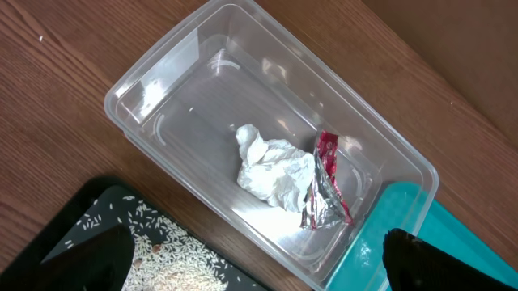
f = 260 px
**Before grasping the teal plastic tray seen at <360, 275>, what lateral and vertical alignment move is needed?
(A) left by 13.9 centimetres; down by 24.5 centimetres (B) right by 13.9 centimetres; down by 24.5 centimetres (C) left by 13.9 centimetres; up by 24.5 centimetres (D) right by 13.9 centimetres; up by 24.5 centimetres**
(B)

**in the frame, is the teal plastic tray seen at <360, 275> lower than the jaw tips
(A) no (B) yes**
(B)

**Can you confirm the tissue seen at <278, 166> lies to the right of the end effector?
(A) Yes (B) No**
(A)

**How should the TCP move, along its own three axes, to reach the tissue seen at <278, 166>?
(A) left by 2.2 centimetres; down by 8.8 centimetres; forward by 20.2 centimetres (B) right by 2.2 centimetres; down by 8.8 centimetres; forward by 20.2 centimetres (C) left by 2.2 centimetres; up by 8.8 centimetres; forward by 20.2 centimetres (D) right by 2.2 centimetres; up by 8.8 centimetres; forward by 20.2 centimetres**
(B)

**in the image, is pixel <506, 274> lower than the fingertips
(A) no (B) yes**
(B)

